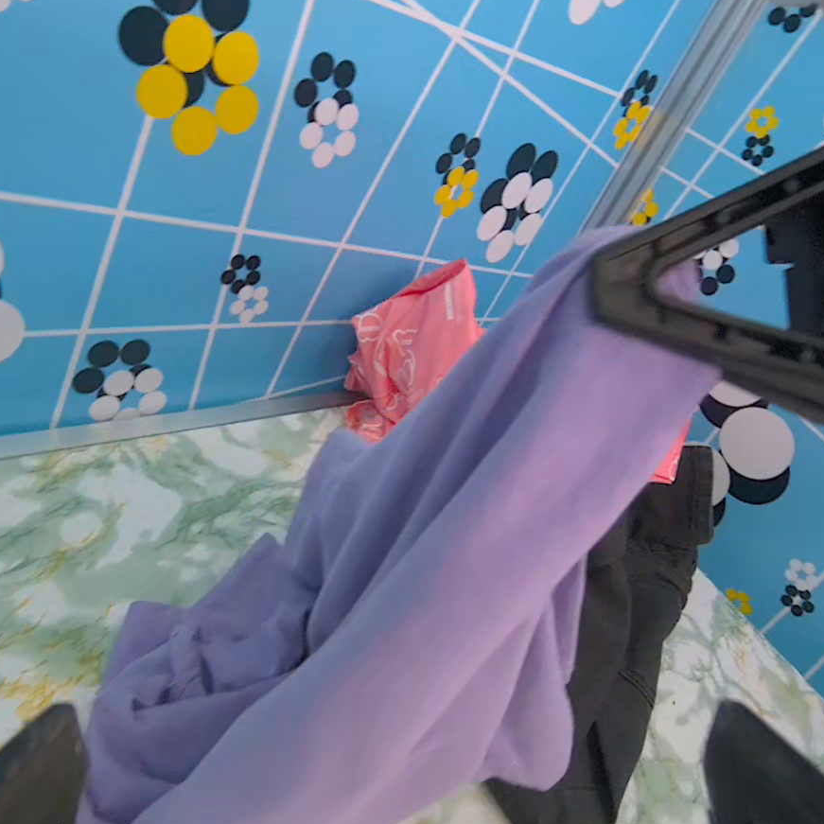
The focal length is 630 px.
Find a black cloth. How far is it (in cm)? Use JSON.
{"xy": [645, 559], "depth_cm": 64.6}
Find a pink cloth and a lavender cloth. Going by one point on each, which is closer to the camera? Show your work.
Pink cloth: pixel (418, 330), depth ≈ 58.8 cm
Lavender cloth: pixel (443, 654), depth ≈ 17.4 cm
Depths: 17.4 < 58.8
Answer: lavender cloth
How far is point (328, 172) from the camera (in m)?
0.538
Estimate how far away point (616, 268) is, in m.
0.147
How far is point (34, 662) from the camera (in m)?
0.366
